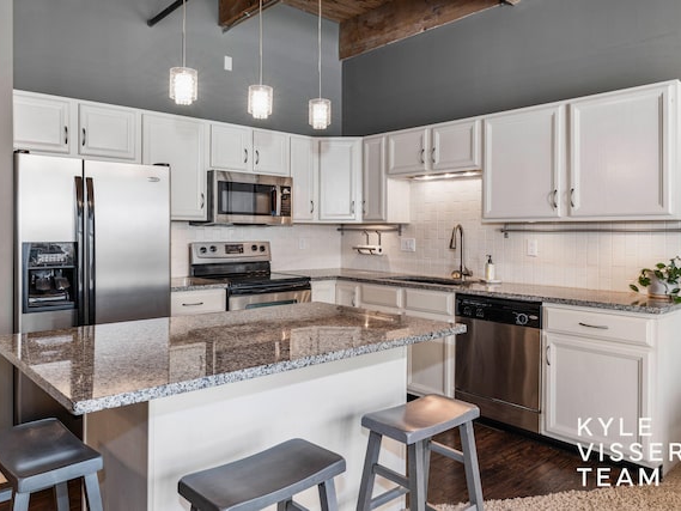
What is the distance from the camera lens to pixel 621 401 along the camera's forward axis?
294 cm

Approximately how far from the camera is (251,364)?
1.52 meters

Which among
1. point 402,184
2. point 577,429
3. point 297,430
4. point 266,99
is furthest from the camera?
point 402,184

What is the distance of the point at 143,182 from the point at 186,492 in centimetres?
224

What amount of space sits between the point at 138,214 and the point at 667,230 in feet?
10.5

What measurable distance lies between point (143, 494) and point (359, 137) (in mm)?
4031

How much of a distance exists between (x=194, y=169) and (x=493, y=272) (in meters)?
2.40

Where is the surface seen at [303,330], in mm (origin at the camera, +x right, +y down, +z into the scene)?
(-142, 287, 2025)

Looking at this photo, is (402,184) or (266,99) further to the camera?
(402,184)

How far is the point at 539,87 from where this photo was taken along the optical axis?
12.9 ft

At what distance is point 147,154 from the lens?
3.82 meters

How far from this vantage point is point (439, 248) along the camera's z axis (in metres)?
4.58

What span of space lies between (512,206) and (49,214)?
9.43 ft

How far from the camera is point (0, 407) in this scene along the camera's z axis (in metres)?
2.68

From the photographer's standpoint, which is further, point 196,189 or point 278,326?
point 196,189

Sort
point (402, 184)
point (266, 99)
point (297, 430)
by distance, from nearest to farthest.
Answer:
point (297, 430)
point (266, 99)
point (402, 184)

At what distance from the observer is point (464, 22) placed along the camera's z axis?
14.4 ft

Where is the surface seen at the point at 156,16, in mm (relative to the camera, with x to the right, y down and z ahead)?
(-1452, -1885, 4165)

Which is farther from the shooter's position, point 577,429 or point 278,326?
point 577,429

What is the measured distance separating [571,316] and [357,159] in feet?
7.88

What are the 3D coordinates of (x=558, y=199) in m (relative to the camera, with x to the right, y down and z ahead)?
(1.39, -0.36, 3.43)

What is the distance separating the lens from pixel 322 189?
15.8 ft

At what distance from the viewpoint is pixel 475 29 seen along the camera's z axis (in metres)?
4.31
